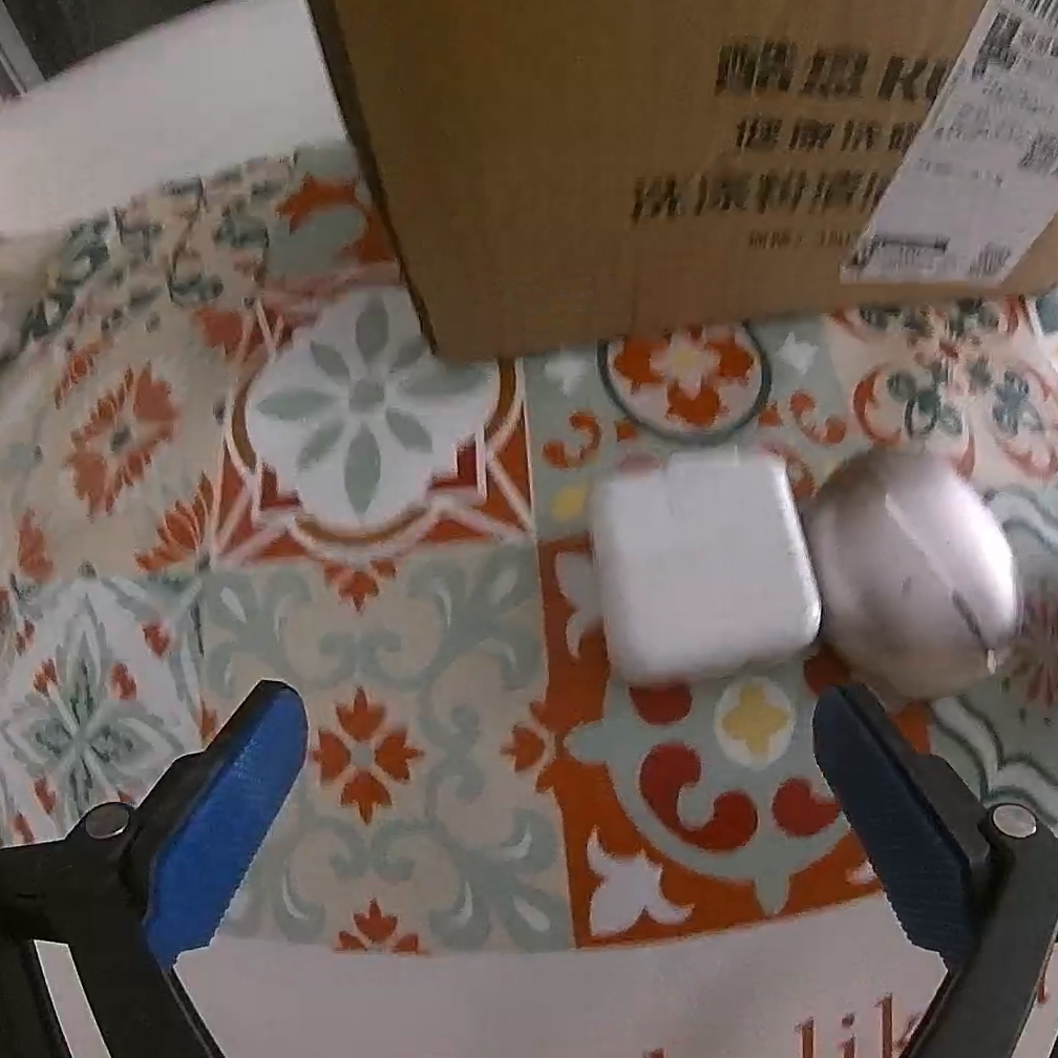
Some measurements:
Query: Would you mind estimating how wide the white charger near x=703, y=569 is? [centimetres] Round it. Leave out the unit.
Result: 4
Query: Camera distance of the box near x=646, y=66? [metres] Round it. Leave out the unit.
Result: 0.10
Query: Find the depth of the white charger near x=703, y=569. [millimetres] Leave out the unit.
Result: 126
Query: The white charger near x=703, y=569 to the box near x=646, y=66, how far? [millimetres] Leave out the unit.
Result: 98
